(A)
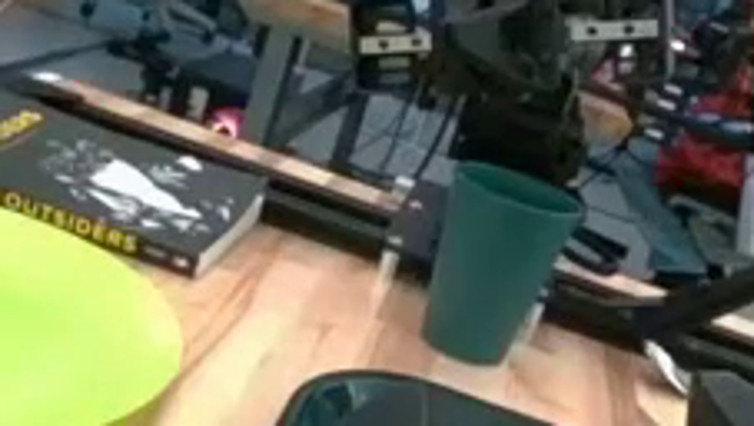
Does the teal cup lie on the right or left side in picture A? Right
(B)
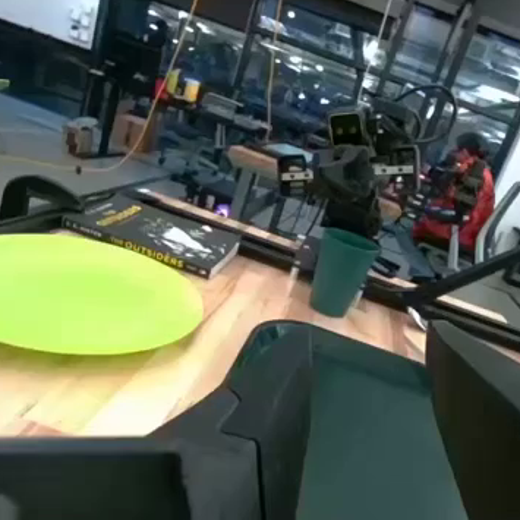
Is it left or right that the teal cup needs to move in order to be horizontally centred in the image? Left
